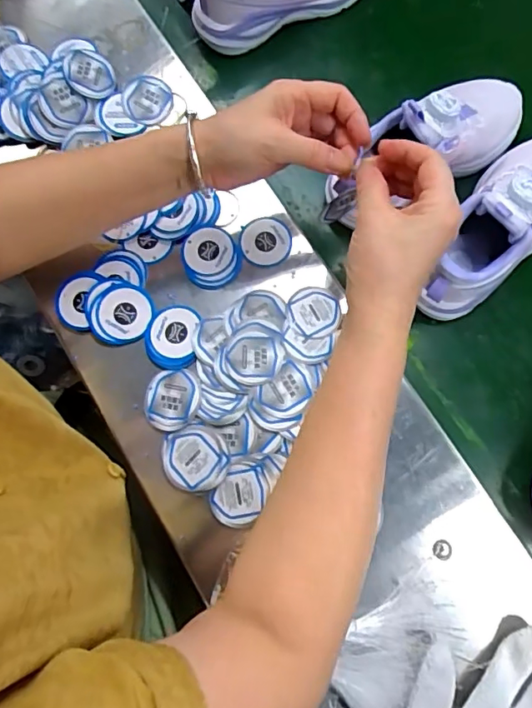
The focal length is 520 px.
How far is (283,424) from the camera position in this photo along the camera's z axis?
434 millimetres

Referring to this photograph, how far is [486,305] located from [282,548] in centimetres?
29.9

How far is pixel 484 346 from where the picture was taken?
480 millimetres

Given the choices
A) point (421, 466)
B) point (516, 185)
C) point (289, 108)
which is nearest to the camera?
point (289, 108)

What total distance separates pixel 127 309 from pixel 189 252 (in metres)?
0.075

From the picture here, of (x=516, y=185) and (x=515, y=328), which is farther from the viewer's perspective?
(x=515, y=328)

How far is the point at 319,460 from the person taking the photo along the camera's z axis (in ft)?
1.079

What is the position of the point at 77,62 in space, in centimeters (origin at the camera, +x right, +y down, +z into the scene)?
(-17.4, -27.4, 46.6)

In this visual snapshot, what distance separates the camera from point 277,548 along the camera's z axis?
0.319 meters

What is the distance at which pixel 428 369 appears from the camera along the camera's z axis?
47.7 cm

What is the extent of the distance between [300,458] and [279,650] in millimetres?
102

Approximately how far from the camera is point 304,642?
0.291m

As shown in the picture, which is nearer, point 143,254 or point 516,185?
point 516,185

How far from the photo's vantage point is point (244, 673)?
0.280m

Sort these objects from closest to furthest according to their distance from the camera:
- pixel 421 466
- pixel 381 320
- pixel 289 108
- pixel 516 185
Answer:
pixel 381 320, pixel 289 108, pixel 516 185, pixel 421 466

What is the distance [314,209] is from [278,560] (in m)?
0.327

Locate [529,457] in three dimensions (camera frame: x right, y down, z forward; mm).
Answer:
(230, 86, 462)

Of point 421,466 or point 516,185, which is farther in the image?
point 421,466

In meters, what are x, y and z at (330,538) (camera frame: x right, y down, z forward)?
(0.038, 0.104, 0.313)

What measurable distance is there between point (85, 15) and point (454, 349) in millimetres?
488

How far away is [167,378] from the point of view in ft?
1.484

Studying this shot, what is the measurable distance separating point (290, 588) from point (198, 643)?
55mm

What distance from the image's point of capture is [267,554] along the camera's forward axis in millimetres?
318
